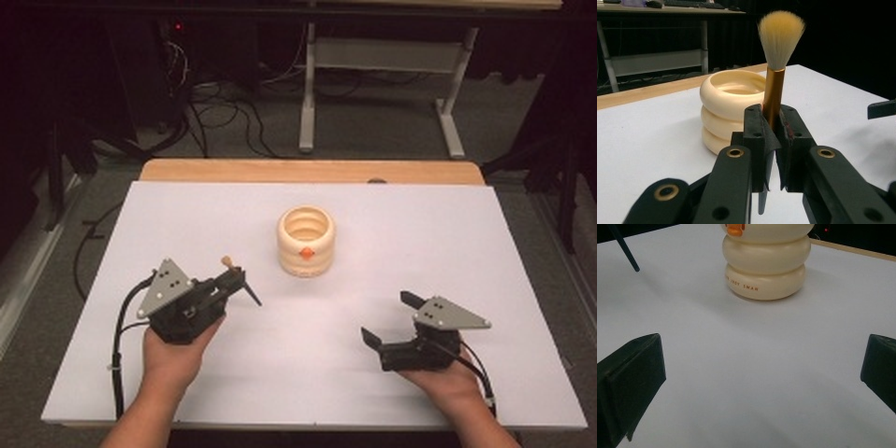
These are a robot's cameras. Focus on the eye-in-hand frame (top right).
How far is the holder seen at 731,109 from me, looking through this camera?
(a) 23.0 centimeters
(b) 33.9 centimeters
a

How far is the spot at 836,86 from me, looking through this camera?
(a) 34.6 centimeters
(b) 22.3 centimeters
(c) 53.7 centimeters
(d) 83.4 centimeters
c

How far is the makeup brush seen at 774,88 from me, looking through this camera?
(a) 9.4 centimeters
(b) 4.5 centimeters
a

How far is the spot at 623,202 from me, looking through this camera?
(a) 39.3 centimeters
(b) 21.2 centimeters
b

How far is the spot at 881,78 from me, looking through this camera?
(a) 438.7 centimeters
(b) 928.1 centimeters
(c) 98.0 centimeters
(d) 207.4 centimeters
c

